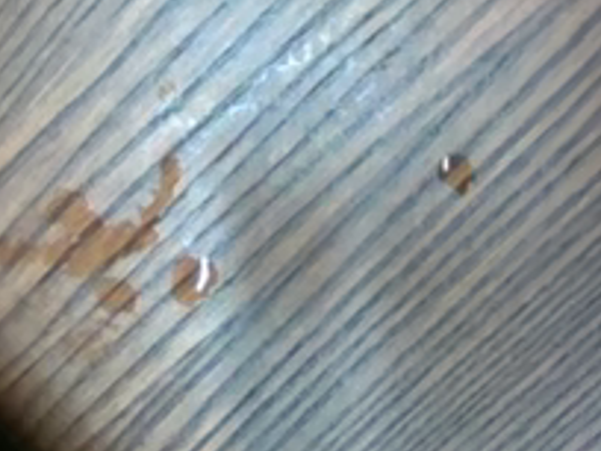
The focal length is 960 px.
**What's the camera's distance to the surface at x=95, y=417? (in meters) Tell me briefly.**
The surface at x=95, y=417 lies at roughly 0.241 meters from the camera.

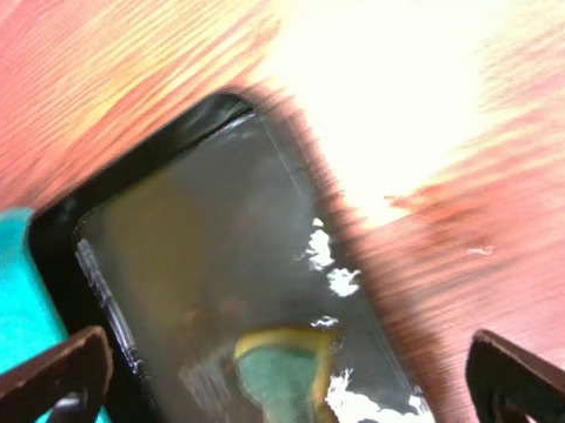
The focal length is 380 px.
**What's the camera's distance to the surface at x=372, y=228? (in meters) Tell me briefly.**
The surface at x=372, y=228 lies at roughly 0.219 meters from the camera.

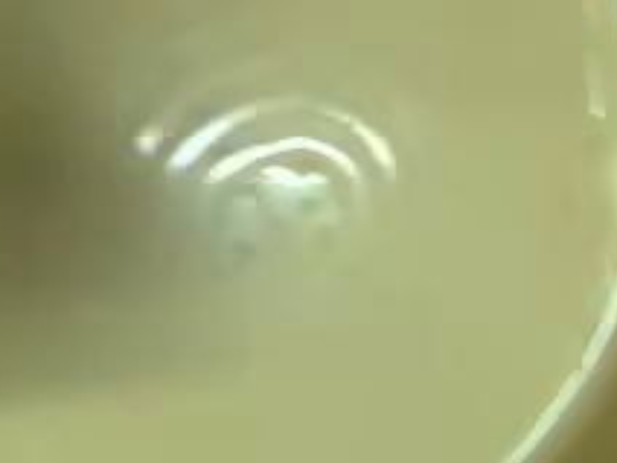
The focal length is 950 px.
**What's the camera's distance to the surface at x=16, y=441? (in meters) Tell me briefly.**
The surface at x=16, y=441 lies at roughly 0.162 meters from the camera.

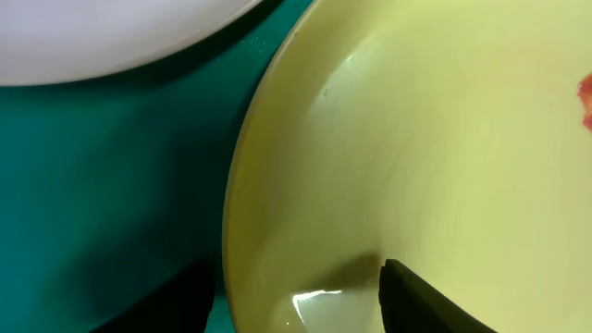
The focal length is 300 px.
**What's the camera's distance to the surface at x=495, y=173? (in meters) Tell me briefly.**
The surface at x=495, y=173 lies at roughly 0.102 meters from the camera.

